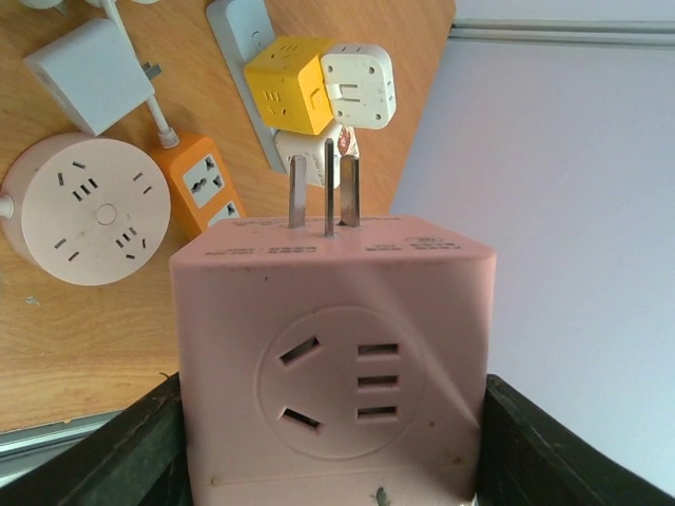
Measured side to side, is the yellow cube @ (285, 76) larger than 1.1 inches?
Answer:
yes
